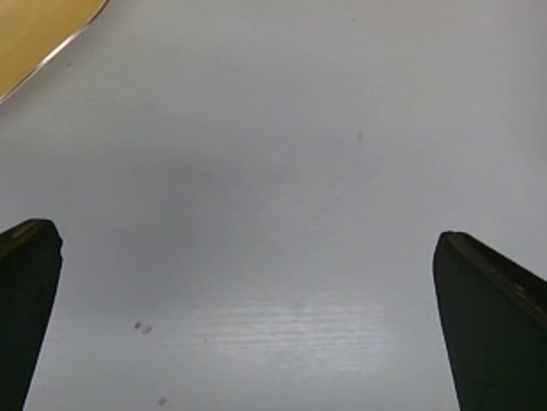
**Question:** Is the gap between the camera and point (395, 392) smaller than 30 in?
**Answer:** yes

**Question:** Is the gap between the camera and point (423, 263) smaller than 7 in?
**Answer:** no

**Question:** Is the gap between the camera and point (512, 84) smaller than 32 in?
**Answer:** yes

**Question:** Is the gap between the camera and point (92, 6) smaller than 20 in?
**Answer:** yes

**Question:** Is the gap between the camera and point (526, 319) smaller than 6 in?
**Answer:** yes

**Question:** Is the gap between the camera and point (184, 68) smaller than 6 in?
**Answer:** no

